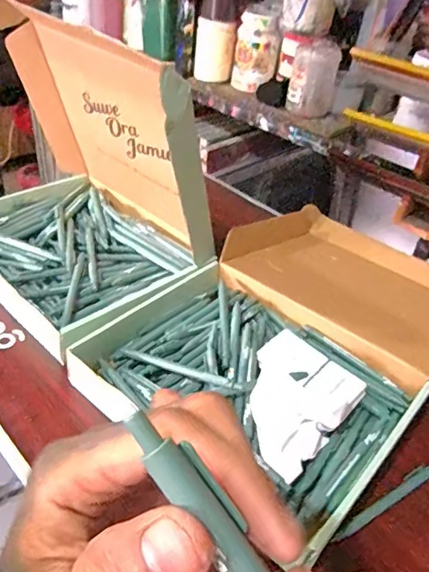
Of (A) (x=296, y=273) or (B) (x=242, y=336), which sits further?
(A) (x=296, y=273)

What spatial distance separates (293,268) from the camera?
721 mm

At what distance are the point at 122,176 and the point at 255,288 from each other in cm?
30.7

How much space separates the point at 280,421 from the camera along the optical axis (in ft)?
1.63

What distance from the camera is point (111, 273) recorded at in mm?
648

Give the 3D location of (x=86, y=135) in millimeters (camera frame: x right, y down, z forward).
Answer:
(-197, -231, 760)

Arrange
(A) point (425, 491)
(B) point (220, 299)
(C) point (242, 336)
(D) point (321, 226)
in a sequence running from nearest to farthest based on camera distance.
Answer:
(A) point (425, 491), (C) point (242, 336), (B) point (220, 299), (D) point (321, 226)

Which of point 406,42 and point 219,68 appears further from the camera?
point 219,68

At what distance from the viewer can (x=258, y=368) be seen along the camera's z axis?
0.54 m

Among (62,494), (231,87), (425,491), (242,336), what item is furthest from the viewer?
(231,87)

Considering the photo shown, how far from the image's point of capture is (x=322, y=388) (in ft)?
1.74

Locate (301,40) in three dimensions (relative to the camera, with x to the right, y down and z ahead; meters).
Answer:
(0.175, -0.497, 1.018)

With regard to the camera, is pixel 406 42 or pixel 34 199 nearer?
pixel 34 199

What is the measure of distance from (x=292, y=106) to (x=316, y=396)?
2.372 ft

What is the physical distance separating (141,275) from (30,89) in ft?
1.03

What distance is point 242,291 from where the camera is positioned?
0.65 m

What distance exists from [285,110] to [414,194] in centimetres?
34.8

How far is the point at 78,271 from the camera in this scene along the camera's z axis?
0.63 m

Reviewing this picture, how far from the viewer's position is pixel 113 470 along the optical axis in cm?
15.5

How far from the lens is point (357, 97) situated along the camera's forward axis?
107.7cm

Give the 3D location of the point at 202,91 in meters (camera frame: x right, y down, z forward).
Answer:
(-0.030, -0.459, 1.179)

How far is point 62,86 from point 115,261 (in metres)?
0.26

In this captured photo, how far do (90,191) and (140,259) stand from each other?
184 mm
